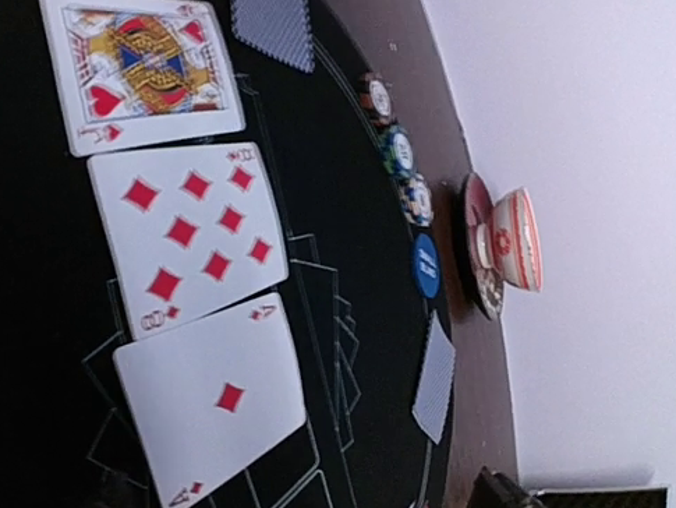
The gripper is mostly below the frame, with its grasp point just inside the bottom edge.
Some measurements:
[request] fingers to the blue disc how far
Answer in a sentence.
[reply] The fingertips are 27.5 centimeters from the blue disc.
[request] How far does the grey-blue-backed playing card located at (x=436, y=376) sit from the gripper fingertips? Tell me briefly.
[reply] approx 27.5 centimeters
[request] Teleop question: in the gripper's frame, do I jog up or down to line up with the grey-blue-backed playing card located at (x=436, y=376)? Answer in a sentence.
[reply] The gripper should go down.
